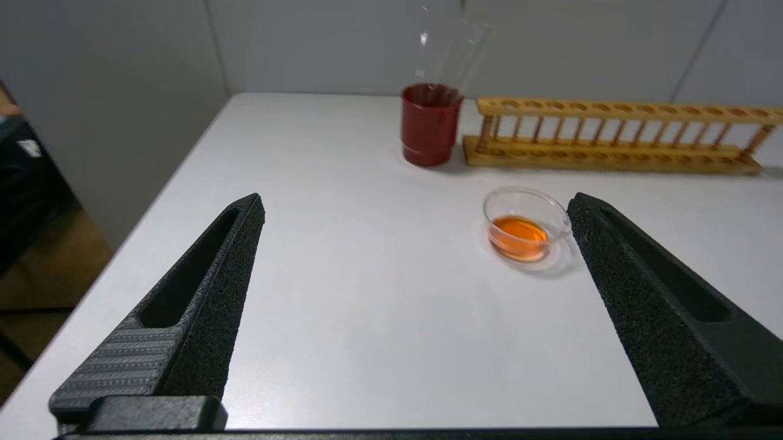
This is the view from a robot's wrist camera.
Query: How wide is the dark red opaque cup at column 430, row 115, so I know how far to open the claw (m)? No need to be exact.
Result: 0.07 m
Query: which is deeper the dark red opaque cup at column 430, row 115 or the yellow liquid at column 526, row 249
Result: Farther: the dark red opaque cup
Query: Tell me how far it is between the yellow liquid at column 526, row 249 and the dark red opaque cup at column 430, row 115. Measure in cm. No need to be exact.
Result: The distance is about 20 cm.
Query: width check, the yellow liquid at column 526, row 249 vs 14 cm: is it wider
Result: no
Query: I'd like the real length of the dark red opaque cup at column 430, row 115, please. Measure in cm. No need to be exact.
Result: Estimated 11 cm.
